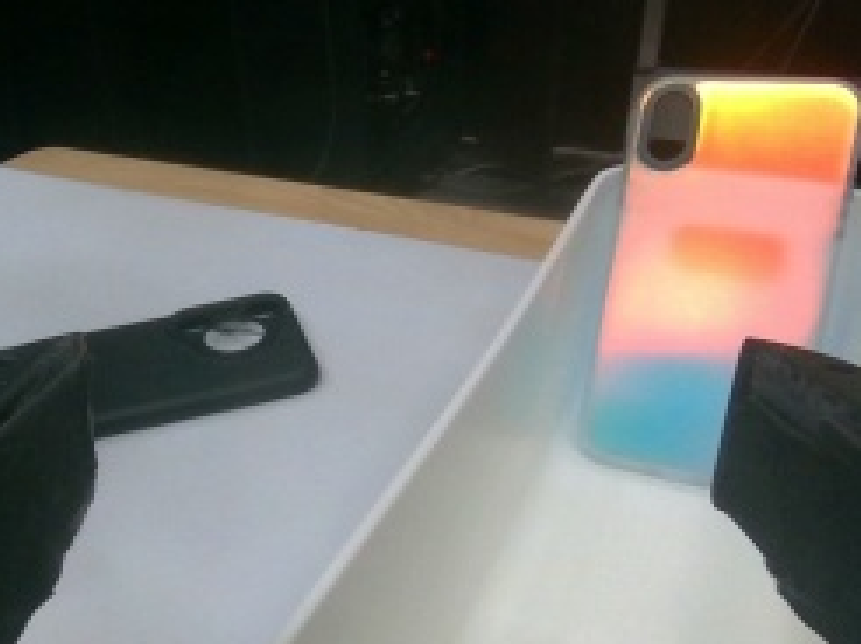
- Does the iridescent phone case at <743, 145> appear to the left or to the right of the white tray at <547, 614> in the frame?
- right
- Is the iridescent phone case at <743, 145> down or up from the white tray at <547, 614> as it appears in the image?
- up
